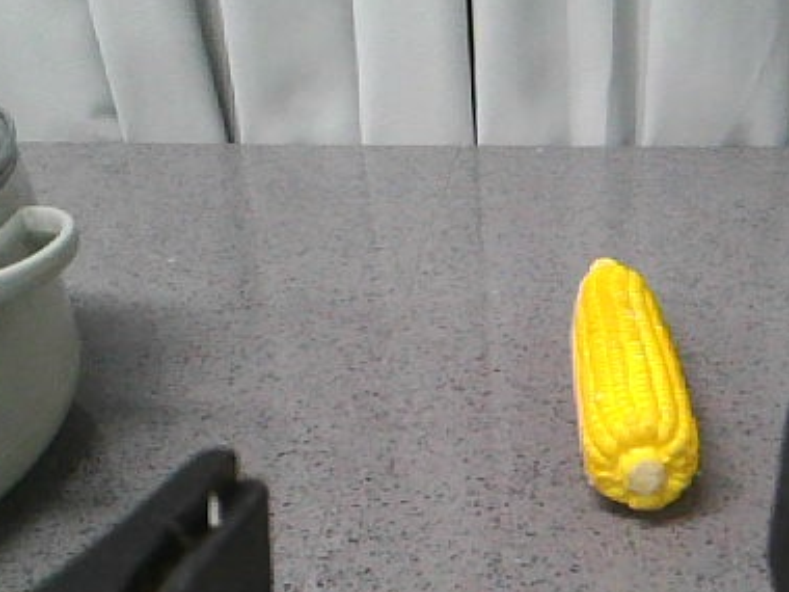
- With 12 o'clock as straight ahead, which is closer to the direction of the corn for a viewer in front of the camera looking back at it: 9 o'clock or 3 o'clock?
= 9 o'clock
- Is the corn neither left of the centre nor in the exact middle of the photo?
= yes
